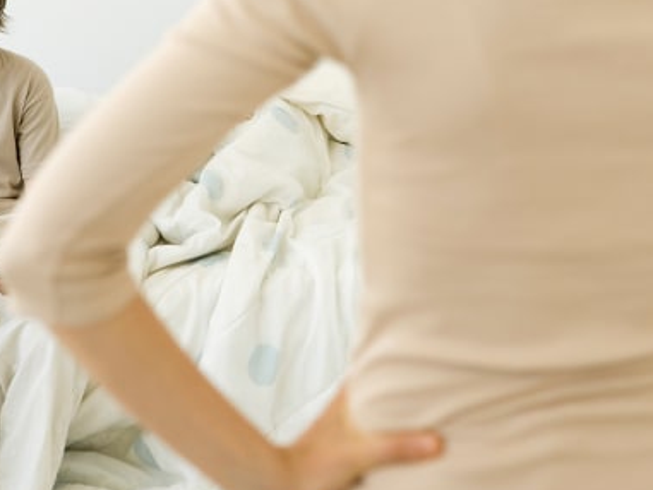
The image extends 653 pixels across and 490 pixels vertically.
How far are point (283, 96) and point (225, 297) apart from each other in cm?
68

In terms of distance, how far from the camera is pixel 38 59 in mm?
3613

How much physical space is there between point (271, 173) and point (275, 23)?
2.45m

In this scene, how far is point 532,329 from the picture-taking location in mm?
822

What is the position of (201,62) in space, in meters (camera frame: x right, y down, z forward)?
(-0.06, -0.09, 0.75)

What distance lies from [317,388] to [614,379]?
201 cm

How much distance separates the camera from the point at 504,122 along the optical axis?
0.77 metres

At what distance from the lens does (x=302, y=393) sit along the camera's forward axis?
9.34ft

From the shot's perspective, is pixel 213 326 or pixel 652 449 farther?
pixel 213 326

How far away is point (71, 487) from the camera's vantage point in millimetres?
2851

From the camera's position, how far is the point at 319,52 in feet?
2.50

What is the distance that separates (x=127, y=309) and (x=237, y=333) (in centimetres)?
197

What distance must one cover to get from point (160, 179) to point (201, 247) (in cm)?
222

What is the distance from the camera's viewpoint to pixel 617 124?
789 millimetres

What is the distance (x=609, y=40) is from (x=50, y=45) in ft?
9.72

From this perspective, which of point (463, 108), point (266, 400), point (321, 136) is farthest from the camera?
point (321, 136)

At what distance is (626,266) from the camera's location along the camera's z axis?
0.83 m

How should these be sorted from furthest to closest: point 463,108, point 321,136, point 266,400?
1. point 321,136
2. point 266,400
3. point 463,108

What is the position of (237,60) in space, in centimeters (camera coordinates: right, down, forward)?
(-4, -9, 75)

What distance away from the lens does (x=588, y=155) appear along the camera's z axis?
792mm

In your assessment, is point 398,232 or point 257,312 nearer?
point 398,232

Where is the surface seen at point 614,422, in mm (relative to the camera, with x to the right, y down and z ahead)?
(153, 94, 855)

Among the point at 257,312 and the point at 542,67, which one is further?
the point at 257,312
